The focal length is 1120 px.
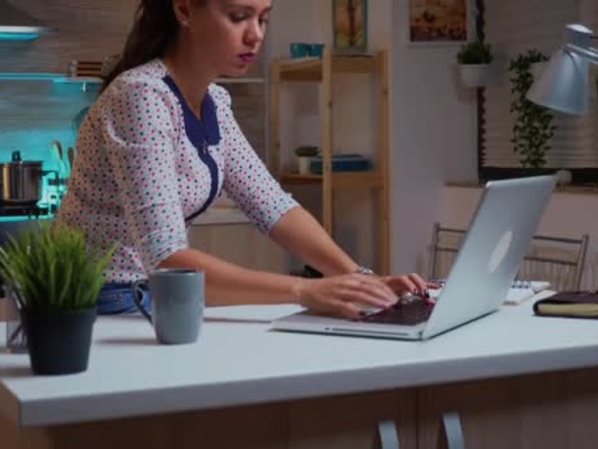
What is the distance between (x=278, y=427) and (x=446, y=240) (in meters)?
3.13

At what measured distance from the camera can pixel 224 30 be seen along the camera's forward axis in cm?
205

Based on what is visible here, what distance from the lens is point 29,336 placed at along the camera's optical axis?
1419 millimetres

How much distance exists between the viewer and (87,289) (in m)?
1.44

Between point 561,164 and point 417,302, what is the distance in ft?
8.40

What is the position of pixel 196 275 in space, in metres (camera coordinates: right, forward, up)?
(-0.15, 1.64, -0.07)

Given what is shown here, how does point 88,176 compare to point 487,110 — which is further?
point 487,110

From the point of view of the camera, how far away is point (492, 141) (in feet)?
15.6

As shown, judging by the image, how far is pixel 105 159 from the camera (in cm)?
204

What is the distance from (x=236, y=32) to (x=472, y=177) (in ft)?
9.61

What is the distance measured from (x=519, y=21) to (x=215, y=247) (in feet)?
5.07

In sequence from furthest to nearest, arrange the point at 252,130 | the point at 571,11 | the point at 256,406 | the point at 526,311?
the point at 252,130 > the point at 571,11 > the point at 526,311 > the point at 256,406

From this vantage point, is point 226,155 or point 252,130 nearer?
point 226,155

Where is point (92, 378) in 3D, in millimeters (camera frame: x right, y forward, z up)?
(-259, 1402, -193)

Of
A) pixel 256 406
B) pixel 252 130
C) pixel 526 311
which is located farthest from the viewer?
pixel 252 130

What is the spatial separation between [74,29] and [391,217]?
1.63 meters

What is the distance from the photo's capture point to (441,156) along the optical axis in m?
4.77

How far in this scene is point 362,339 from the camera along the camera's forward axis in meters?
1.67

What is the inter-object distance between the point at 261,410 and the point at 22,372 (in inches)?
12.4

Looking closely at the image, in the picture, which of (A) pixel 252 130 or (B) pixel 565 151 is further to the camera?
(A) pixel 252 130

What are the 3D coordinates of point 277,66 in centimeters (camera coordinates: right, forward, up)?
(-10, 516, 73)

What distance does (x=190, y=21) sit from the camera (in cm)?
209

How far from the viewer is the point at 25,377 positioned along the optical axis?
1415 millimetres
